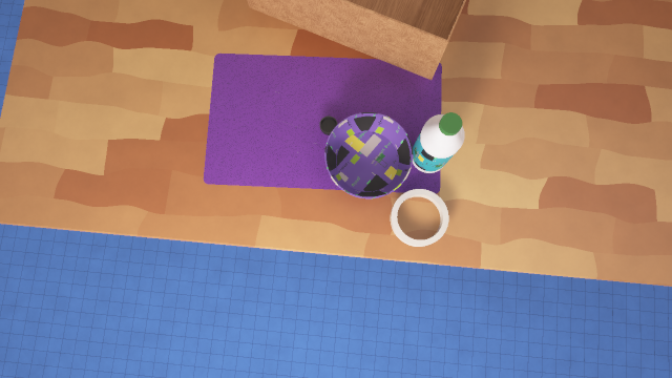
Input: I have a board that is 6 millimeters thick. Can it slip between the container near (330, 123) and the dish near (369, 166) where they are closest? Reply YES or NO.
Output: YES
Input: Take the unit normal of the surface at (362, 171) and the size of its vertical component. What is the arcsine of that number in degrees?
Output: 90
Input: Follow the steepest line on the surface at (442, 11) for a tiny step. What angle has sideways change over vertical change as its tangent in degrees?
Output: 90
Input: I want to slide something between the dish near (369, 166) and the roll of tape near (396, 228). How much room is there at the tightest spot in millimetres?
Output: 16
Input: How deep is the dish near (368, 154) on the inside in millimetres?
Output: 49
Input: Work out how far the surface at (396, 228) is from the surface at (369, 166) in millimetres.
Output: 118
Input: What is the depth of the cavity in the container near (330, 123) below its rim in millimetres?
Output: 13
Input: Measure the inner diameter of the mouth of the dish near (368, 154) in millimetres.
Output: 140
